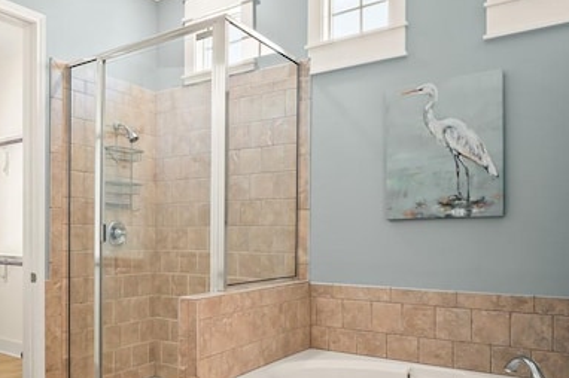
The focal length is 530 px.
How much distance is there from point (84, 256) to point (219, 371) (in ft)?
4.19

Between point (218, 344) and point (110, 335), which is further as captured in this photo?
point (110, 335)

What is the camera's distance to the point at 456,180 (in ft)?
9.53

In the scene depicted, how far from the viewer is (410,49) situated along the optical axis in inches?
122

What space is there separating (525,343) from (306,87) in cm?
185

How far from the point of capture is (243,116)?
2.98 meters

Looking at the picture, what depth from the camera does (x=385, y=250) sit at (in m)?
3.08

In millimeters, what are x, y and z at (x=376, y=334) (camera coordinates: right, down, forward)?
(512, 828, 3038)

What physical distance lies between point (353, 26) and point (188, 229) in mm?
1553

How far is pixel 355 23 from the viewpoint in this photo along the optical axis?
131 inches

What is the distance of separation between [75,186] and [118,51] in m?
0.86

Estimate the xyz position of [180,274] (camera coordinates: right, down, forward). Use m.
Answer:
(-0.63, 0.52, 3.13)

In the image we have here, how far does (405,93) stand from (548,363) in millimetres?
1545

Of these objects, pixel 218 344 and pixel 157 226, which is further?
pixel 157 226

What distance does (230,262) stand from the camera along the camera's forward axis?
108 inches

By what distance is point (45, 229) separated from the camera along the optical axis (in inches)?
119

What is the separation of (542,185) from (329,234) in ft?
3.66

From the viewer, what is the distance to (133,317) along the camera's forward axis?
10.5 ft

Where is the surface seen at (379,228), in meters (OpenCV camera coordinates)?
(0.53, 0.23, 3.11)

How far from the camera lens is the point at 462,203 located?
9.46 feet
